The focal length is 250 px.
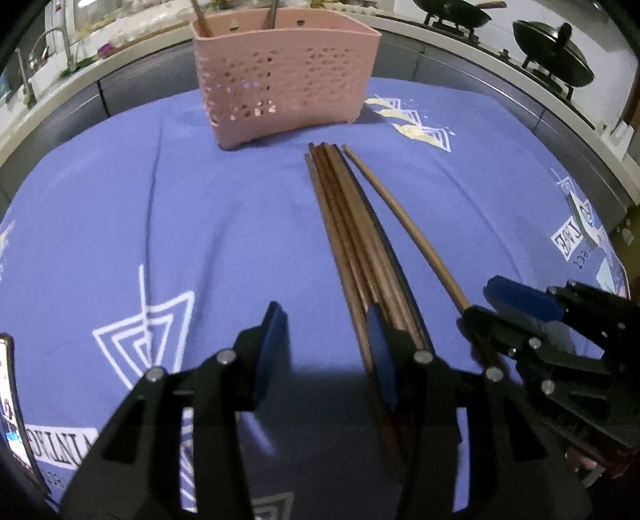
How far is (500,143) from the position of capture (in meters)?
0.281

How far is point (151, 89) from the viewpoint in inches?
15.77

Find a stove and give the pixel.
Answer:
[551, 81]

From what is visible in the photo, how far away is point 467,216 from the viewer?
181 millimetres

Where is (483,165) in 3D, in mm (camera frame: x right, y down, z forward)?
(185, -103, 231)

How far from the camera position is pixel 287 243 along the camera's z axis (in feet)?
0.492

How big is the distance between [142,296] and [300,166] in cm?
14.9

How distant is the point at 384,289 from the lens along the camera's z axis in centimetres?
13.3

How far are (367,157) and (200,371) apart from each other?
0.199 metres

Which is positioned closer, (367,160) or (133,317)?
(133,317)

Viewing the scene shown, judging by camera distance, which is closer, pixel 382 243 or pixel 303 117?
pixel 382 243

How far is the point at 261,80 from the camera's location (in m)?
0.154

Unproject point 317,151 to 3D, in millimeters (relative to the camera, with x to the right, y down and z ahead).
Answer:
(-5, -84, 191)

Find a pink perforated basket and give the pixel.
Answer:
(279, 80)

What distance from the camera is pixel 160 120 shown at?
225 mm

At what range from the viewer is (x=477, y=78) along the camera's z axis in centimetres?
42.6

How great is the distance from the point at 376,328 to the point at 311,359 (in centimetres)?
3.9

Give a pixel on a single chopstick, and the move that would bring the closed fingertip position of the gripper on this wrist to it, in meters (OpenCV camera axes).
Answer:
(404,223), offset (0.057, -0.056, 0.036)

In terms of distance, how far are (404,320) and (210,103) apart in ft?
0.669

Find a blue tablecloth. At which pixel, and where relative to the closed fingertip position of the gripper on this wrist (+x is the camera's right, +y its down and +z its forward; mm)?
(159, 239), offset (-111, -44, 9)
